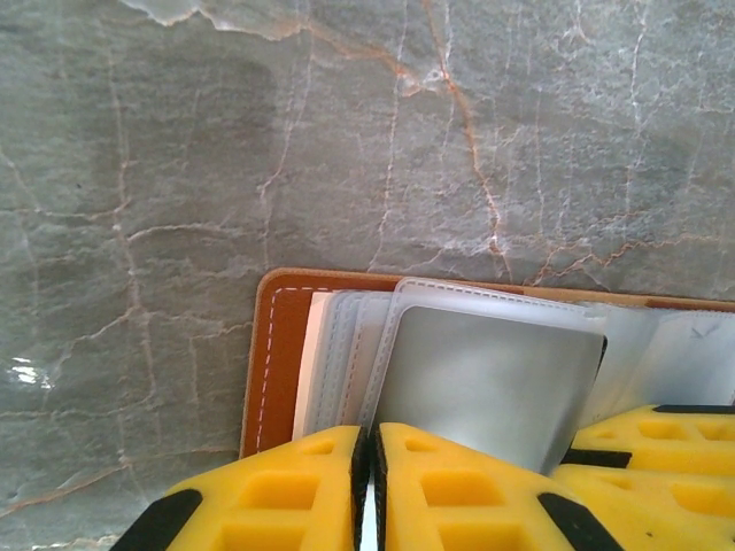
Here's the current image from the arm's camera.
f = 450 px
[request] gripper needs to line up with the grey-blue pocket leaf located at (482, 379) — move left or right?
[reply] right
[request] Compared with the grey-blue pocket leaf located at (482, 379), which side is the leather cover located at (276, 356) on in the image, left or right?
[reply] left
